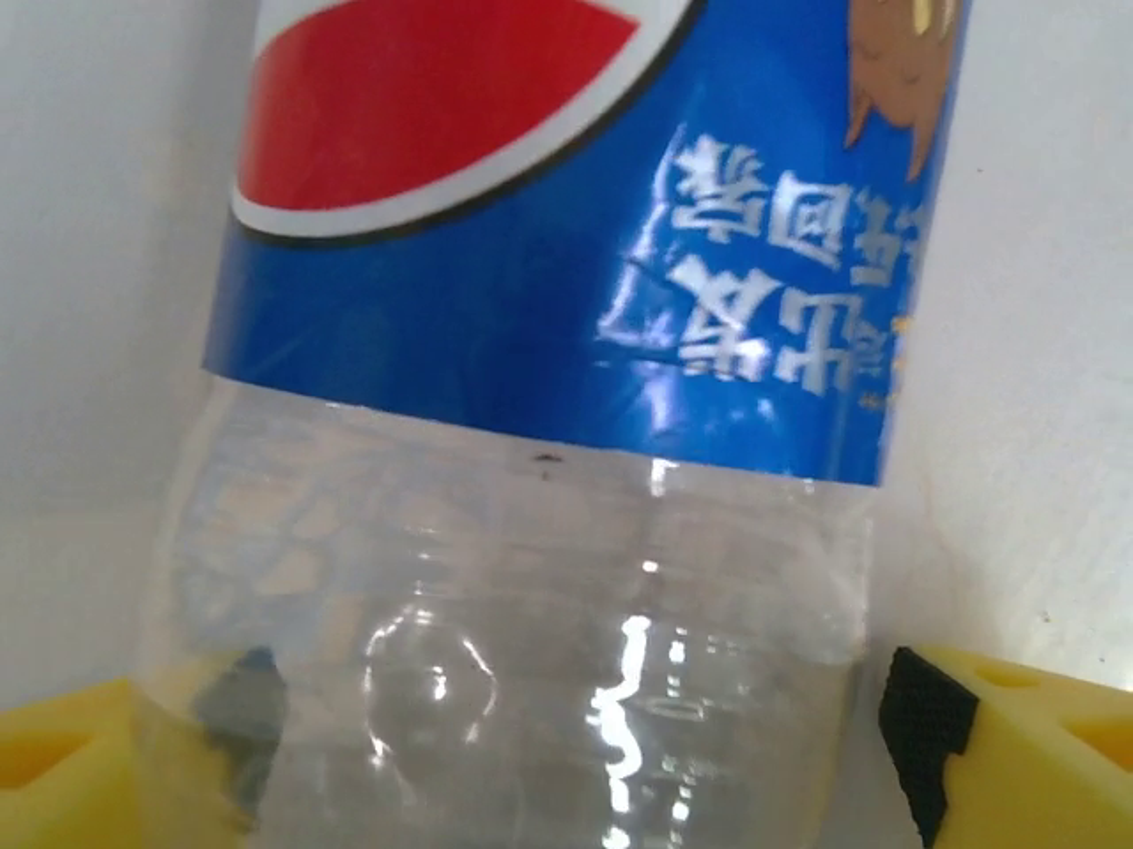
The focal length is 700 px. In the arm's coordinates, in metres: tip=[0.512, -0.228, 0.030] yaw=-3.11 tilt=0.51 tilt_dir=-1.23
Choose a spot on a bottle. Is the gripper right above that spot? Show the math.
Bottle: pixel (544, 520)
Spot straight below the gripper: (579, 682)
Gap right in the picture ≈ -0.004 m
Gap up in the picture ≈ 0.021 m
Picture right, in the arm's axes = (cos(yaw), sin(yaw)) = (cos(-3.11), sin(-3.11)) = (-1.000, -0.032)
Picture up, in the arm's axes = (-sin(yaw), cos(yaw)) = (0.032, -1.000)
Move = gap right × picture right + gap up × picture up = -0.004 × (-1.000, -0.032) + 0.021 × (0.032, -1.000) = (0.005, -0.021) m
Target = tip + move = (0.512, -0.228) + (0.005, -0.021) = (0.517, -0.249) m
Length of the move = √(0.005² + (-0.021)²) = 0.022 m
Lined up (within 0.02 m)? 0.022 ≥ 0.02, so no
